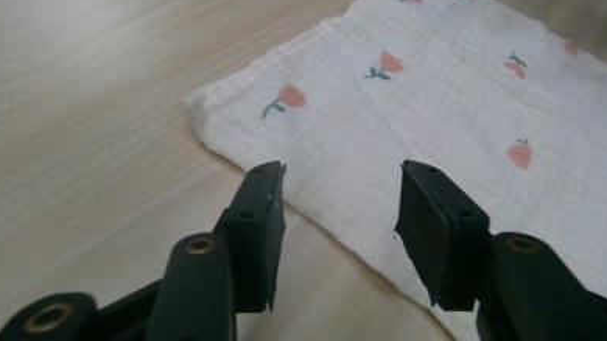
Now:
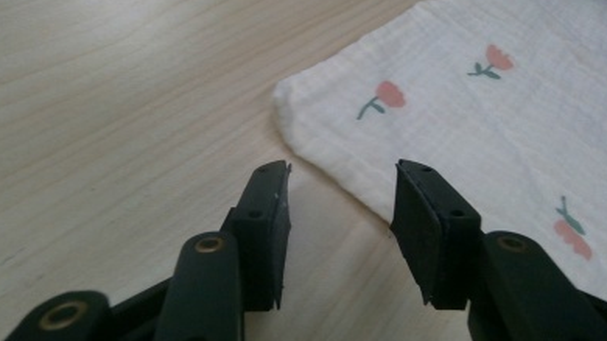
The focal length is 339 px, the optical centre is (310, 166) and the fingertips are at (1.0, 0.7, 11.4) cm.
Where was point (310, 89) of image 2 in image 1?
[222, 96]
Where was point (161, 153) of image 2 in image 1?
[91, 154]
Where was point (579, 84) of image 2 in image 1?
[461, 81]
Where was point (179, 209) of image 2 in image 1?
[106, 198]
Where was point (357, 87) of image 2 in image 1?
[263, 92]
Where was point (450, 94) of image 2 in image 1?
[345, 94]
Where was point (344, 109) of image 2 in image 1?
[251, 110]
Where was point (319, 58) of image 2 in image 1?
[233, 70]
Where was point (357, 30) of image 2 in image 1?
[268, 45]
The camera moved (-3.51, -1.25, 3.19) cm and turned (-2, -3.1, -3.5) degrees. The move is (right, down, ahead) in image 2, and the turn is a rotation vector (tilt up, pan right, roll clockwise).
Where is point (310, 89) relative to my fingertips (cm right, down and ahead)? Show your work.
In image 1: (222, 96)
Lens distortion: small
Without the rotation = (222, 96) rotated by (2, 3.1, 3.5) degrees = (245, 80)
Disparity in x = 245 - 310 = -65 px
Pixels from centre = 245 - 310 = -65 px
Depth = (focal length · move right - pixels from centre · move ahead) / disparity = (339 · (-3.51) - (-65) · 3.19) / (-65) = (-1189.89 - (-207.35)) / (-65) = -982.54 / (-65) = 15.1 cm
Right of the camera = (x - centre x) · depth / focal length = (310 - 310) · 15.1 / 339 = 0.0 cm
Down from the camera = (y - centre y) · depth / focal length = (89 - 166) · 15.1 / 339 = -3.4 cm
From the fingertips = (right, down, depth) - fingertips = (0.0, -3.4, 15.1) - (1.0, 0.7, 11.4) = (-1.0, -4.1, 3.7) cm
Between the fingers? no
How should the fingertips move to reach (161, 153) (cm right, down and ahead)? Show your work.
In image 1: (91, 154)
Lens distortion: small
Without the rotation = (91, 154) rotated by (2, 3.1, 3.5) degrees = (117, 130)
Disparity in x = 117 - 161 = -44 px
Pixels from centre = 117 - 310 = -193 px
Depth = (focal length · move right - pixels from centre · move ahead) / disparity = (339 · (-3.51) - (-193) · 3.19) / (-44) = (-1189.89 - (-615.67)) / (-44) = -574.22 / (-44) = 13.1 cm
Right of the camera = (x - centre x) · depth / focal length = (161 - 310) · 13.1 / 339 = -5.8 cm
Down from the camera = (y - centre y) · depth / focal length = (153 - 166) · 13.1 / 339 = -0.5 cm
From the fingertips = (right, down, depth) - fingertips = (-5.8, -0.5, 13.1) - (1.0, 0.7, 11.4) = (-6.8, -1.2, 1.7) cm
Between the fingers? no
